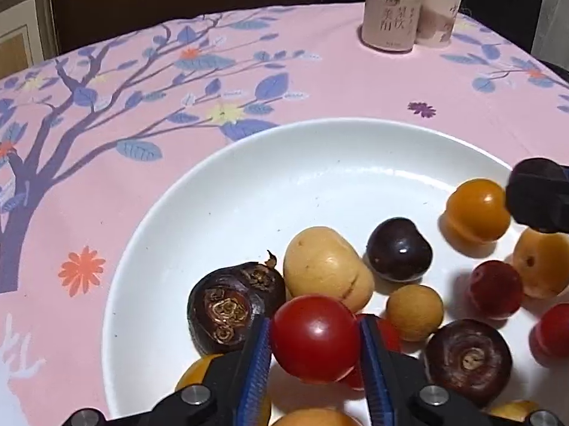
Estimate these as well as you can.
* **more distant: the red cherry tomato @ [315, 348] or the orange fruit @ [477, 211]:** orange fruit
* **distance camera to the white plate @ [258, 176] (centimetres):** 21
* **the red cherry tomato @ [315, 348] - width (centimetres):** 3
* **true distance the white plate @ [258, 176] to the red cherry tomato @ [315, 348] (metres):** 0.13
